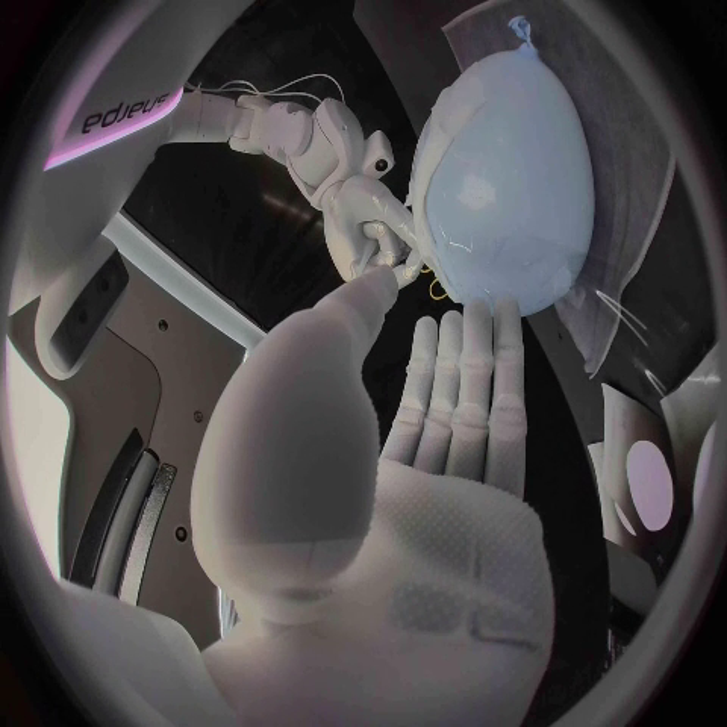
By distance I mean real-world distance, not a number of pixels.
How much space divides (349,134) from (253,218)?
3.774 feet

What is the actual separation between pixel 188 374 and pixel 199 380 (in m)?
0.083

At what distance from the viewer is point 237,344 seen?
4.798ft

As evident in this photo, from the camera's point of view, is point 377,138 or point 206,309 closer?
point 377,138

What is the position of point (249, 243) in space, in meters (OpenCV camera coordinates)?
(-0.758, -0.627, 1.122)

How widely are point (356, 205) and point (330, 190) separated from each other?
4.8cm

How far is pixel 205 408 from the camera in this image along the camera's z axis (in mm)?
1128

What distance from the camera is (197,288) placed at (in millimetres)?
1241

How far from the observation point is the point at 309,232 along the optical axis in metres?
1.112

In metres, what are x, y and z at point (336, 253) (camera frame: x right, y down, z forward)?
(-0.034, -0.102, 0.225)

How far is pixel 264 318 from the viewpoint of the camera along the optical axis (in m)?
1.676

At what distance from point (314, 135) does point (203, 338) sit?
1.527m

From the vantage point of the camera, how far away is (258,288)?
1413mm

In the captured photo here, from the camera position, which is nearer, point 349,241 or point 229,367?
point 349,241

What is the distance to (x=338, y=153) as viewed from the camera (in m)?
0.194

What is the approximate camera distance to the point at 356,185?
18.6 centimetres

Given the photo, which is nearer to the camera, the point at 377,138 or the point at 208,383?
the point at 377,138

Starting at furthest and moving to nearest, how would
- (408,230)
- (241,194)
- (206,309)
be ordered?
(206,309) → (241,194) → (408,230)

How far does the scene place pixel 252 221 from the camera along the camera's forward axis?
101.7 centimetres

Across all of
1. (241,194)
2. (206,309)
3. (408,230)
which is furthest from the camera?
(206,309)

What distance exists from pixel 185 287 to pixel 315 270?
103.1 cm

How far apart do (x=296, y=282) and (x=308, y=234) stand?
0.353 metres

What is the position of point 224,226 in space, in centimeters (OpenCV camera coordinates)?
(-89.5, -69.8, 101.3)
